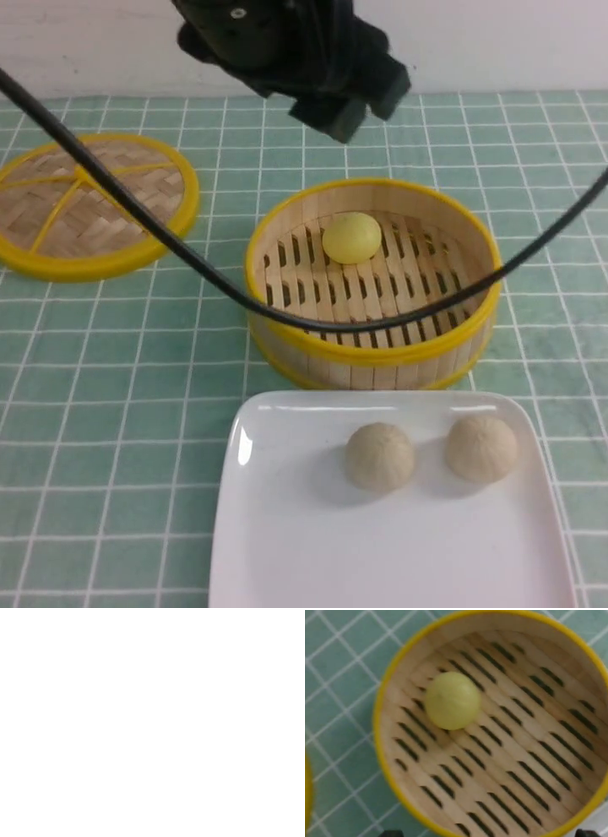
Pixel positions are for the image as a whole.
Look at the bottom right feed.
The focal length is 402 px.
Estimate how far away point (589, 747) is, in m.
0.382
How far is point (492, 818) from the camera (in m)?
0.379
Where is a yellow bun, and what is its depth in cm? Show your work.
Location: (452, 700)
Edges: (433, 680), (471, 723)
Apparent size = √((471 − 433)² + (723 − 680)²) = 57 px
True size ≈ 5.5 cm
Distance = focal length × true size / apparent size = 402 × 5.5 / 57 = 38.8 cm
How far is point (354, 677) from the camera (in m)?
0.468
